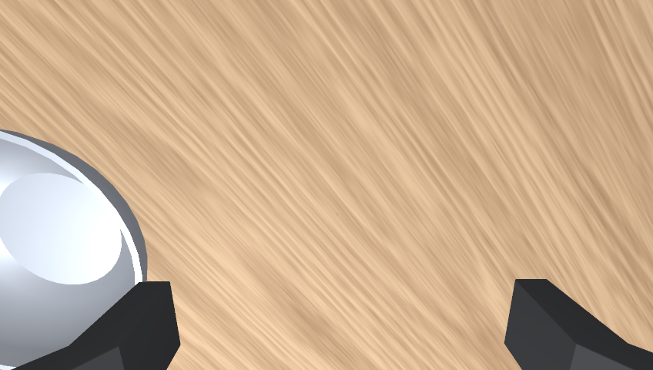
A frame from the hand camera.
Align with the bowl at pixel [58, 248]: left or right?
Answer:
Left.
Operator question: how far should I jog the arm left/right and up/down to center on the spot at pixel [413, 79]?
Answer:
1.4 inches right, 2.6 inches up.
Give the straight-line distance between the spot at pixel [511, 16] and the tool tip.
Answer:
Approx. 5.9 inches.
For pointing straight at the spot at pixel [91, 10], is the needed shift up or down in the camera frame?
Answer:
Up.
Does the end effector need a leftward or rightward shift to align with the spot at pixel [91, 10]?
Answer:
Left.
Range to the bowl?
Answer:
Approx. 7.1 inches.
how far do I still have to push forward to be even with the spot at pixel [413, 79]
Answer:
Approx. 3.4 inches.
